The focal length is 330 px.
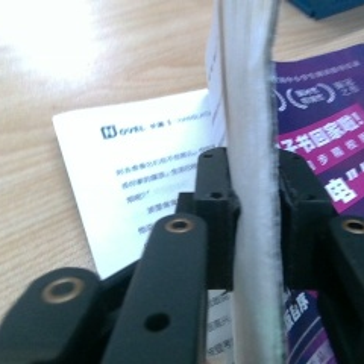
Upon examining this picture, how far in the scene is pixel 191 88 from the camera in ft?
0.567

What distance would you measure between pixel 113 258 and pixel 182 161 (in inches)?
2.00

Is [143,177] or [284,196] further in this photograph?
[143,177]

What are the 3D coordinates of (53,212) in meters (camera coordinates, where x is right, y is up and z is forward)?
(-0.049, -0.012, 0.134)

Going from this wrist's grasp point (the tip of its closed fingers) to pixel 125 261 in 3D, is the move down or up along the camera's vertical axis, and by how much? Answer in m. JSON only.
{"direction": "down", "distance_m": 0.022}

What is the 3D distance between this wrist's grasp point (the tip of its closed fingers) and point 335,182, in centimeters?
4.3

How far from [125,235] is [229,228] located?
0.189ft

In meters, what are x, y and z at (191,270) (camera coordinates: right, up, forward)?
(0.002, -0.016, 0.061)

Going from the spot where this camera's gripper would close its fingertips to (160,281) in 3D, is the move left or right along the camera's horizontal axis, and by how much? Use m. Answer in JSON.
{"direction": "left", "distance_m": 0.030}

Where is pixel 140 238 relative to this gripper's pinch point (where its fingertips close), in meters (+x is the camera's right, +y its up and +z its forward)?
(-0.041, -0.015, 0.018)

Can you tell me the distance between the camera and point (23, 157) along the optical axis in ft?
0.489

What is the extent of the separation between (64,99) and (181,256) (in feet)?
0.425

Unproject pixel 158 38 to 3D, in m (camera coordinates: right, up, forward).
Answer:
(-0.013, 0.085, 0.197)

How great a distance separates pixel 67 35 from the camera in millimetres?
196

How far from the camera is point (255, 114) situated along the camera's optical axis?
8.0 cm

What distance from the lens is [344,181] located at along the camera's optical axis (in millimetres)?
129

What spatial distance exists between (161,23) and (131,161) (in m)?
0.106

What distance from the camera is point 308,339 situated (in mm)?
95

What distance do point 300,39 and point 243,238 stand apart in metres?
0.170

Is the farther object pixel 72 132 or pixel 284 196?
pixel 72 132

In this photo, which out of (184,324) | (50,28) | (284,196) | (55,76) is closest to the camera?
(184,324)

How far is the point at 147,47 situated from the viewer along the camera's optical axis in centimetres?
19.2

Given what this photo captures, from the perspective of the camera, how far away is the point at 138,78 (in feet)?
0.582

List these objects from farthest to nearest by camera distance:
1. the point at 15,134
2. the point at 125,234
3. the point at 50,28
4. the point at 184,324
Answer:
the point at 50,28 > the point at 15,134 > the point at 125,234 > the point at 184,324

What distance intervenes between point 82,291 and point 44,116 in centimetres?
12.2

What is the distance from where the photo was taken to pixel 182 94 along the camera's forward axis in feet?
0.560

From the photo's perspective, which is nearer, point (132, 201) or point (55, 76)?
point (132, 201)
